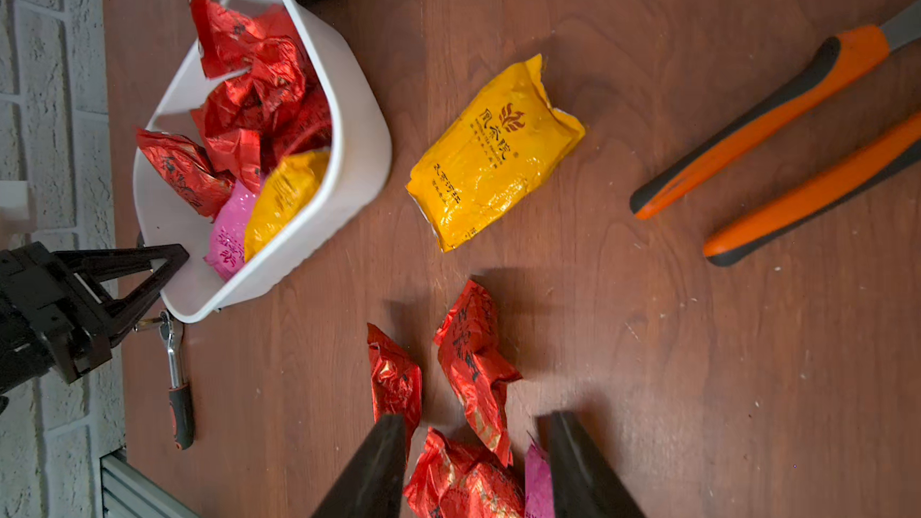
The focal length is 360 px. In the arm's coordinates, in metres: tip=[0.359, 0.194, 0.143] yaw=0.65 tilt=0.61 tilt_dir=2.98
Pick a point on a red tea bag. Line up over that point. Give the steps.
Red tea bag: pixel (480, 373)
Spot straight below the gripper: (579, 317)
Error right in the image ≈ -0.041 m
Error up in the image ≈ -0.021 m
Image right, in the arm's axes = (cos(yaw), sin(yaw)) = (cos(0.65), sin(0.65)) = (0.796, 0.605)
Image up, in the arm's axes = (-sin(yaw), cos(yaw)) = (-0.605, 0.796)
Move = error right × image right + error up × image up = -0.041 × (0.796, 0.605) + (-0.021) × (-0.605, 0.796) = (-0.020, -0.042) m
Target = tip + move = (0.359, 0.194) + (-0.020, -0.042) = (0.339, 0.152) m
Length of the move = √((-0.020)² + (-0.042)²) = 0.047 m
Lined up before the move (within 0.02 m)? 0.047 ≥ 0.02, so no
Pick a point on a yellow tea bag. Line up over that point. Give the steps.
Yellow tea bag: pixel (494, 157)
Spot straight below the gripper: (579, 317)
Error right in the image ≈ -0.041 m
Error up in the image ≈ 0.085 m
Image right, in the arm's axes = (cos(yaw), sin(yaw)) = (cos(0.65), sin(0.65)) = (0.796, 0.605)
Image up, in the arm's axes = (-sin(yaw), cos(yaw)) = (-0.605, 0.796)
Move = error right × image right + error up × image up = -0.041 × (0.796, 0.605) + 0.085 × (-0.605, 0.796) = (-0.084, 0.043) m
Target = tip + move = (0.359, 0.194) + (-0.084, 0.043) = (0.275, 0.237) m
Length of the move = √((-0.084)² + 0.043²) = 0.094 m
Lined up before the move (within 0.02 m)? 0.094 ≥ 0.02, so no
